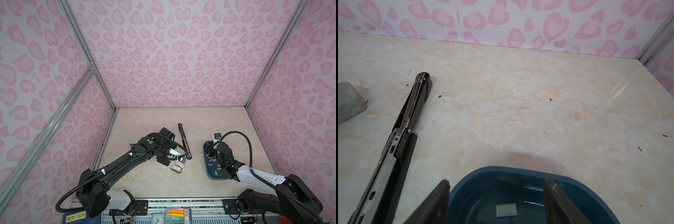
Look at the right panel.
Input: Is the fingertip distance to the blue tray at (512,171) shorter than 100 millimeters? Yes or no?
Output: yes
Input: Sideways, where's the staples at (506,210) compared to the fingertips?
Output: right by 1.5 centimeters
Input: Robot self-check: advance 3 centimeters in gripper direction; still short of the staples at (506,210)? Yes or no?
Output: yes
